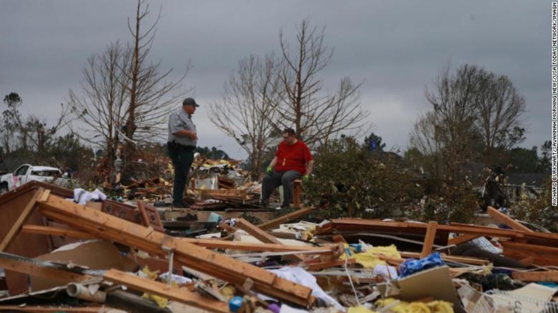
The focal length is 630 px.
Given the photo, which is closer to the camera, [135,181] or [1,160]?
[135,181]

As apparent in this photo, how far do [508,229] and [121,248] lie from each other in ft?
16.4

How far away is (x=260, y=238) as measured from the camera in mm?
6867

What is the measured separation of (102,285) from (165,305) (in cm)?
52

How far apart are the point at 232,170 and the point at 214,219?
65.8 ft

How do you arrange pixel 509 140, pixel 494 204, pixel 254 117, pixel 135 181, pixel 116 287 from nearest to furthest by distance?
pixel 116 287
pixel 494 204
pixel 135 181
pixel 254 117
pixel 509 140

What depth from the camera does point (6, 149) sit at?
43.8 meters

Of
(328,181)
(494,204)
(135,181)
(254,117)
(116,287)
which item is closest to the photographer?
(116,287)

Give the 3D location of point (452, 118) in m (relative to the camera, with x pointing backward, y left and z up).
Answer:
(-31.66, -8.76, 1.93)

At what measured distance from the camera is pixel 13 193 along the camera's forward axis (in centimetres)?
585

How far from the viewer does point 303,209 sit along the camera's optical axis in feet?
32.3

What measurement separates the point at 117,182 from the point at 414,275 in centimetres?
1639

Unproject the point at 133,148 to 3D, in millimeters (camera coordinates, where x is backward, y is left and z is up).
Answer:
(-23766, 5509, 304)

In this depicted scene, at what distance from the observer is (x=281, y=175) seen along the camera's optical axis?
1162 cm

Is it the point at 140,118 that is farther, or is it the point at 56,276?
the point at 140,118

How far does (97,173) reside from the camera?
2214cm

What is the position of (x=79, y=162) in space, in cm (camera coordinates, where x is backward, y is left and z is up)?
(-2594, 826, -23)

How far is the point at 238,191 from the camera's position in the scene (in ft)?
45.0

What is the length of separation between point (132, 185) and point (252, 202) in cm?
910

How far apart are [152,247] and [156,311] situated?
68 cm

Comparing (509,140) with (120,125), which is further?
(509,140)

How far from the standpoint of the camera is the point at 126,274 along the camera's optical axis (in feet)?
15.1

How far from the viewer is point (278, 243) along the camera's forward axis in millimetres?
6730
